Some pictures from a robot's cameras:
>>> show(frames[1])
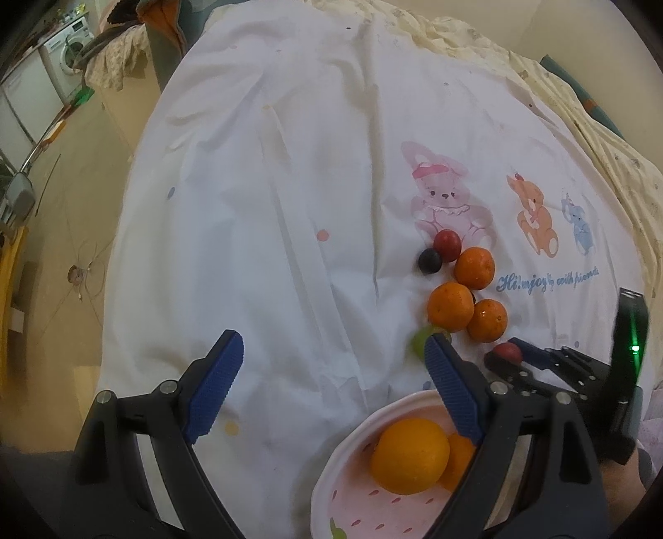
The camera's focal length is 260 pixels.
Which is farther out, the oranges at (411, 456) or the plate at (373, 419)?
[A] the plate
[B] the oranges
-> [A] the plate
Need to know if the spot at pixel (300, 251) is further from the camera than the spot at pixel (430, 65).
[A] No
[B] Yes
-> [A] No
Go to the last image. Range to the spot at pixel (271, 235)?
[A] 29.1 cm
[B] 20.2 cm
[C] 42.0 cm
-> [B] 20.2 cm
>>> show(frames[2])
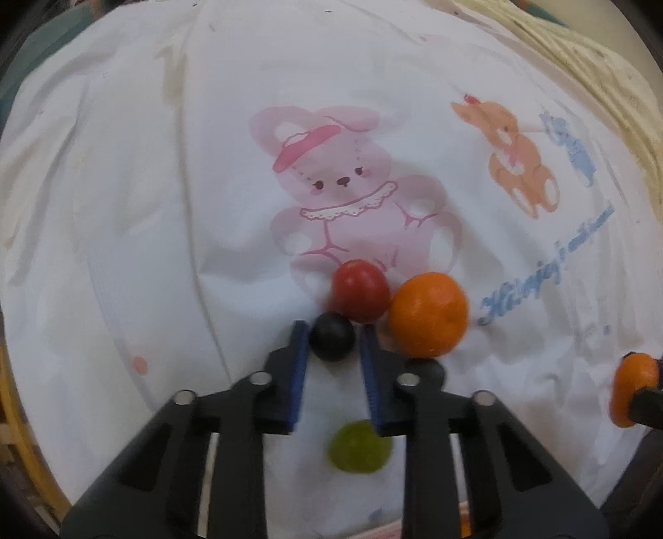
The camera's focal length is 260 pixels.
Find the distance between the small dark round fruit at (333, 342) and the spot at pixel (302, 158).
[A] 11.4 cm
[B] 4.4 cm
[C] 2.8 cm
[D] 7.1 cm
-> [A] 11.4 cm
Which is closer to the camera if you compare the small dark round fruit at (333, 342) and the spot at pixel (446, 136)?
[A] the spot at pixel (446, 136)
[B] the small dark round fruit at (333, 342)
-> [B] the small dark round fruit at (333, 342)
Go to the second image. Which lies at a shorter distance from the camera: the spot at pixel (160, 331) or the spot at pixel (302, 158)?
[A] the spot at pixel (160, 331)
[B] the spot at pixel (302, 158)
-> [A] the spot at pixel (160, 331)
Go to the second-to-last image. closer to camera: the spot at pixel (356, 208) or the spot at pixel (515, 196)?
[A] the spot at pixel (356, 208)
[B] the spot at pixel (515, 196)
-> [A] the spot at pixel (356, 208)
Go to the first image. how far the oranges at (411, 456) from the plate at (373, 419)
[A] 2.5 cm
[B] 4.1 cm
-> [B] 4.1 cm
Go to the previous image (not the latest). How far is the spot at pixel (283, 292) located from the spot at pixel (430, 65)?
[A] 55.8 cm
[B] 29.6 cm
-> [A] 55.8 cm
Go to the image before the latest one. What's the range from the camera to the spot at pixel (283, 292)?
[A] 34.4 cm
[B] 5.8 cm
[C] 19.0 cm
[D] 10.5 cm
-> [C] 19.0 cm
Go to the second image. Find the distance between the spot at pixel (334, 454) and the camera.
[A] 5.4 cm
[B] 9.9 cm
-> [B] 9.9 cm
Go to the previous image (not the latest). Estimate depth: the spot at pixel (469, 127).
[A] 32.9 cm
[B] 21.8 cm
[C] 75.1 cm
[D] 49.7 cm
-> [A] 32.9 cm
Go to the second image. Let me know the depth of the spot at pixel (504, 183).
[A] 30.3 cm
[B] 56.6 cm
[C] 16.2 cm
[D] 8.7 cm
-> [C] 16.2 cm
